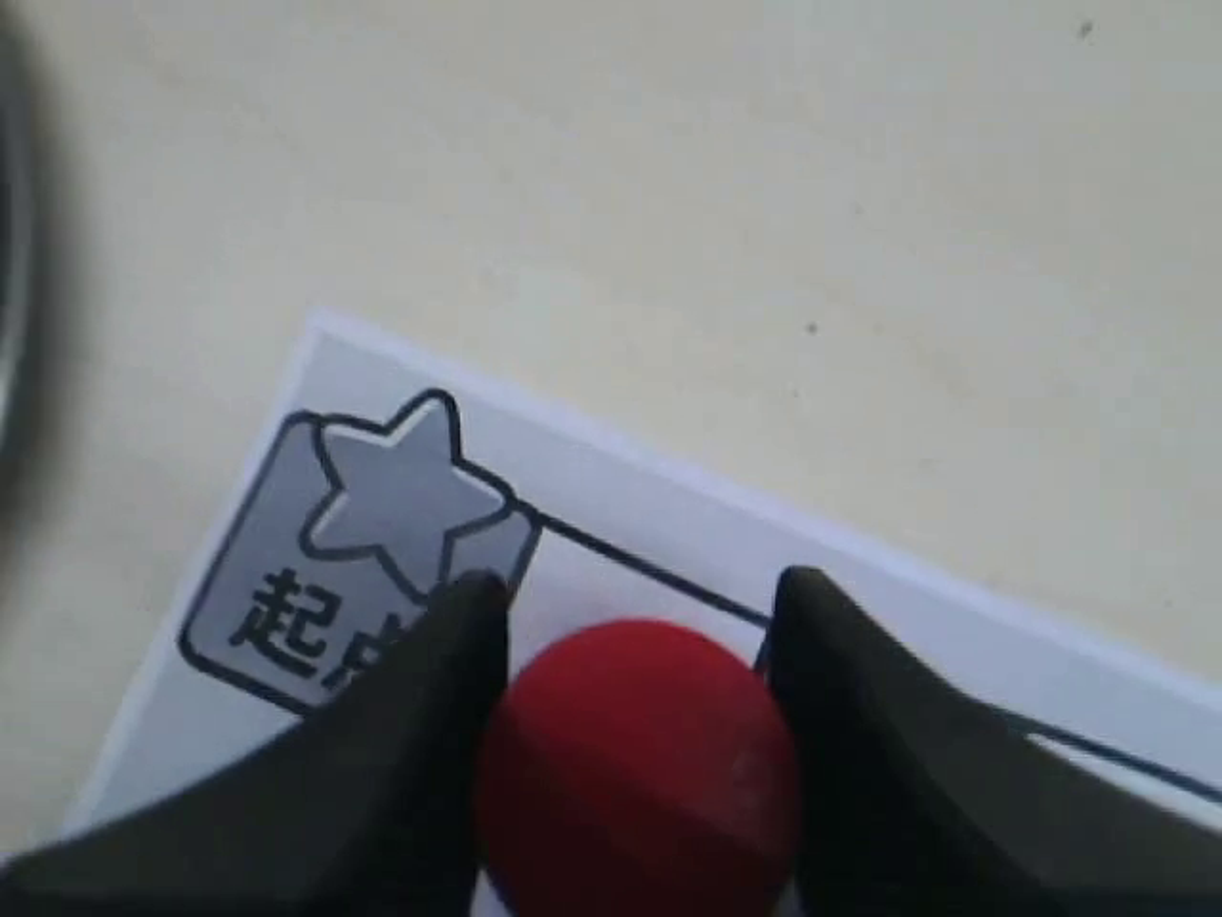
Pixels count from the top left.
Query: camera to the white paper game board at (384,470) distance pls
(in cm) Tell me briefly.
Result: Close to 17.9 centimetres.
